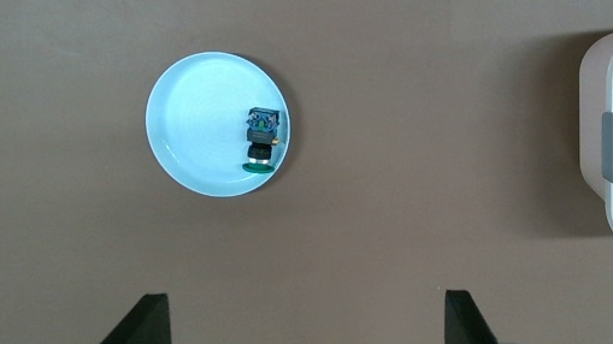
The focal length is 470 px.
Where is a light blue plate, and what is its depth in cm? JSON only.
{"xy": [204, 98], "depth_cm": 59.7}
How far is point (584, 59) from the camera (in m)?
0.535
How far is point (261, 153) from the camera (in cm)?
58.1
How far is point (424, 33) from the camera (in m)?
0.563
